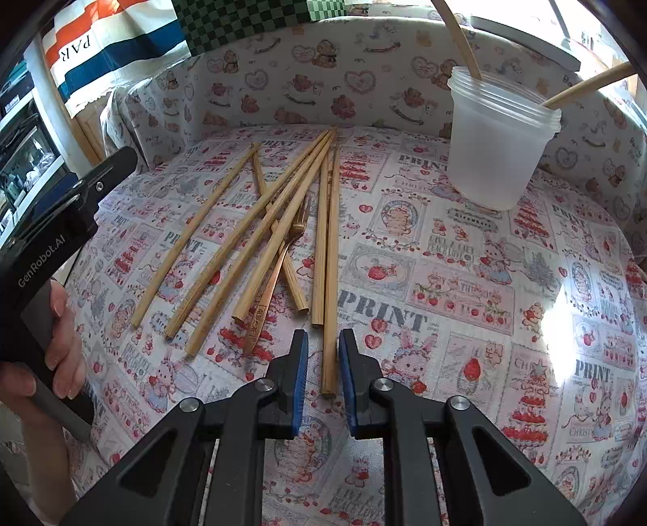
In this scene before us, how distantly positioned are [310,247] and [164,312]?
121mm

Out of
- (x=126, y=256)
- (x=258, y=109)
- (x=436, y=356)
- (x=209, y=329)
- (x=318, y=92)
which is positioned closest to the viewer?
(x=436, y=356)

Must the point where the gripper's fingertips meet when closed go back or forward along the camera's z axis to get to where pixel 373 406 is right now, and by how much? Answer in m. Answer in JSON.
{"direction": "back", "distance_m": 0.058}

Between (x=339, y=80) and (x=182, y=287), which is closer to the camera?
(x=182, y=287)

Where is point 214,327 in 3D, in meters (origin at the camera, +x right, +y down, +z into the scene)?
(-0.070, 0.034, 0.146)

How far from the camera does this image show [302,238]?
17.7cm

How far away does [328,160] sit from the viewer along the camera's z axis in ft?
0.735

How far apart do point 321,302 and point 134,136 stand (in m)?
0.581

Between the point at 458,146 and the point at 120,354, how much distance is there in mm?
318

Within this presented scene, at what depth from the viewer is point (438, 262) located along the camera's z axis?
5.96 inches

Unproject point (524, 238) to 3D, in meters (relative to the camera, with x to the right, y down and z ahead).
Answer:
(0.164, -0.028, 0.152)

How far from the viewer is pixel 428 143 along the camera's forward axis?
0.232 meters

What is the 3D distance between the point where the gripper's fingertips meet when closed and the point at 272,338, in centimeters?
3.2

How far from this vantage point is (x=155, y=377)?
129 millimetres

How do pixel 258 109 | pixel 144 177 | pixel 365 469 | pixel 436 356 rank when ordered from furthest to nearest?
pixel 144 177 → pixel 258 109 → pixel 436 356 → pixel 365 469

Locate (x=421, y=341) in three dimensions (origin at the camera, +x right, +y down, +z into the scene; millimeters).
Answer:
(53, 37, 125)

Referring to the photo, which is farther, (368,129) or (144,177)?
(144,177)

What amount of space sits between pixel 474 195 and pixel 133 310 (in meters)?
0.302

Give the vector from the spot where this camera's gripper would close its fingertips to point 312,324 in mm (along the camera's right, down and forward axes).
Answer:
(-7, -8, 6)

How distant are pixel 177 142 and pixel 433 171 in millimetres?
459

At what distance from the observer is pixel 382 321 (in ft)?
0.445

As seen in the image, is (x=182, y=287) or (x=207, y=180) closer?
(x=182, y=287)

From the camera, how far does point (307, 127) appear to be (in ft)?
0.910

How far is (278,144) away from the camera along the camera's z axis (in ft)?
0.878

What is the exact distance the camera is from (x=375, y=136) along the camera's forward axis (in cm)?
25.0

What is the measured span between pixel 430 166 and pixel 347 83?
0.443ft

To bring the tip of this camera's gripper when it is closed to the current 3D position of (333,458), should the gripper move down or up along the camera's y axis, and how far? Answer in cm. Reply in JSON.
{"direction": "down", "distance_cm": 5.5}
